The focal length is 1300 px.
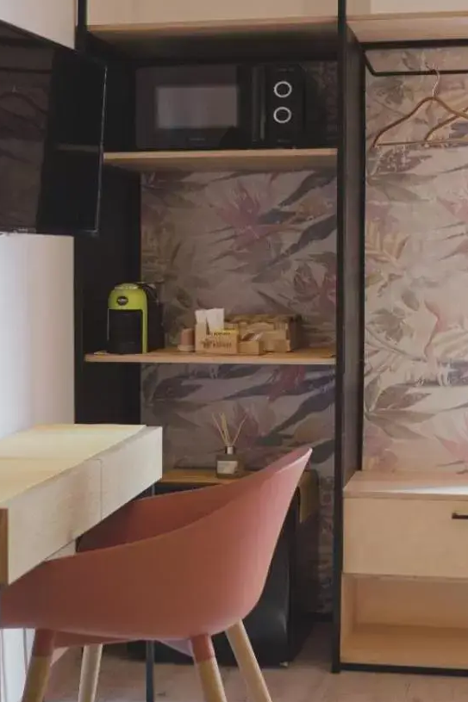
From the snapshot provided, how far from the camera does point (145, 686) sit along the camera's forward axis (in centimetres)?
357

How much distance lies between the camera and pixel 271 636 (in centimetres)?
381

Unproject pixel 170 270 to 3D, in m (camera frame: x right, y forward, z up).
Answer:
(-0.21, 4.34, 0.27)

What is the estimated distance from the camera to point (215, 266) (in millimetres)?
4316

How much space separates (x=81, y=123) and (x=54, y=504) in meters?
1.12

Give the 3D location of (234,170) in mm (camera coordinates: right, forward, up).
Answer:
(3, 4252, 586)

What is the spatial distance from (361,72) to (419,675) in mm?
1869

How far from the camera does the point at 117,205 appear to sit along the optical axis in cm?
418

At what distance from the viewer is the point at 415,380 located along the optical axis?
4217mm

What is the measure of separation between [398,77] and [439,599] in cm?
167

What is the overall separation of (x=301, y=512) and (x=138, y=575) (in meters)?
1.57

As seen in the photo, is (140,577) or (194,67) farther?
(194,67)

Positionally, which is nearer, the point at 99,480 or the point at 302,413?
the point at 99,480

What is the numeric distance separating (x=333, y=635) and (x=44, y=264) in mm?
1349

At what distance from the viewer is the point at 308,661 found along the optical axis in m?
3.88

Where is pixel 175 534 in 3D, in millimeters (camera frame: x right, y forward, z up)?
(-111, 2453, -347)

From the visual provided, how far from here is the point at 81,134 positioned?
3.18 m

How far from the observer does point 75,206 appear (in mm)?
3187

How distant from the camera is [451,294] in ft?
13.7

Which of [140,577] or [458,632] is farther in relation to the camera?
[458,632]

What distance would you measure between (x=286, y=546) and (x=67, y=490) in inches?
56.5
